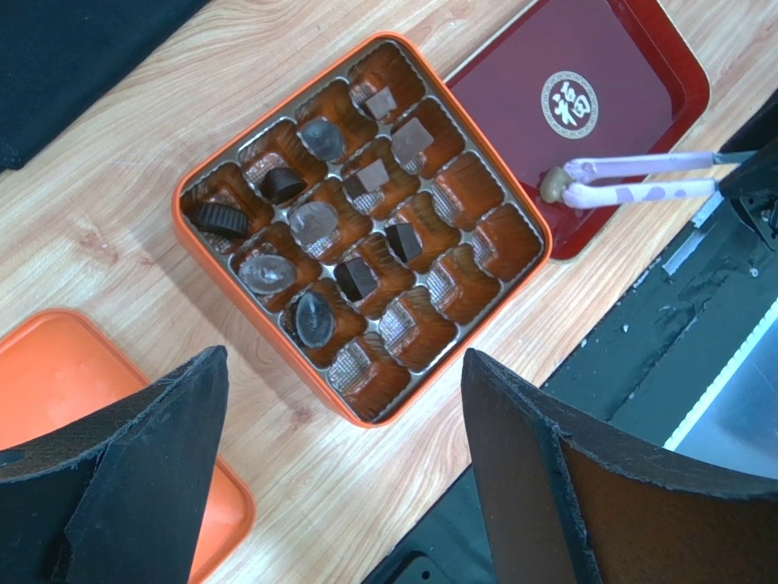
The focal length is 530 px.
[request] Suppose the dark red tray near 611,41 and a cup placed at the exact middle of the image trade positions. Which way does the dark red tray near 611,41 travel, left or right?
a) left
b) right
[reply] a) left
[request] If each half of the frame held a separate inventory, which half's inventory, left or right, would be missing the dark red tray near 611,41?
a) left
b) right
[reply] a) left
